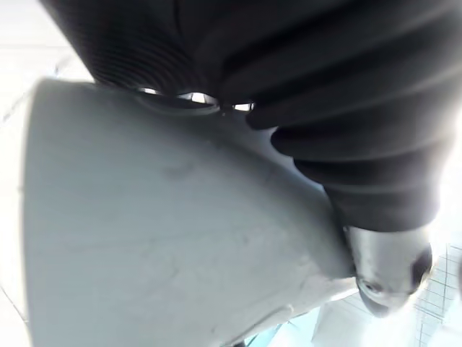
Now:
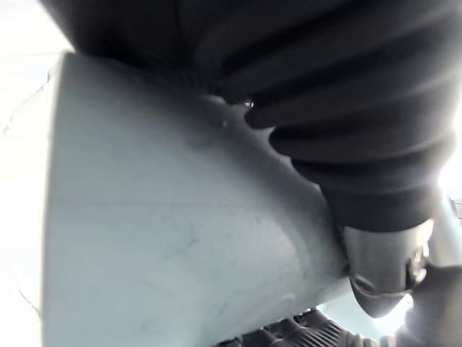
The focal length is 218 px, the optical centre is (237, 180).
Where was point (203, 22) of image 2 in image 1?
on the gripper
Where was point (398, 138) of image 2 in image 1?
on the gripper
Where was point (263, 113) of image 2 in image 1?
on the gripper
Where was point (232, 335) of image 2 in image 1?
out of view
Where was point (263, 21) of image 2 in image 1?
on the gripper
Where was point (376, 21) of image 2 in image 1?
on the gripper
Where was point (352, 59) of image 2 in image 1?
on the gripper
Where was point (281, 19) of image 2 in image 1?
on the gripper
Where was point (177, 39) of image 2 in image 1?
on the gripper
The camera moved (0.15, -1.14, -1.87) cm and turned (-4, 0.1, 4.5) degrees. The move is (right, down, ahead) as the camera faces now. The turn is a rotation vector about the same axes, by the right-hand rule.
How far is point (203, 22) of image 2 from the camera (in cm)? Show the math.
Same point in image 1: it moves with the camera, so can't triangulate
Depth by eye ~ 5.2 cm
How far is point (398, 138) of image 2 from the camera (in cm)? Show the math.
Same point in image 1: it moves with the camera, so can't triangulate
Depth by eye ~ 5.3 cm
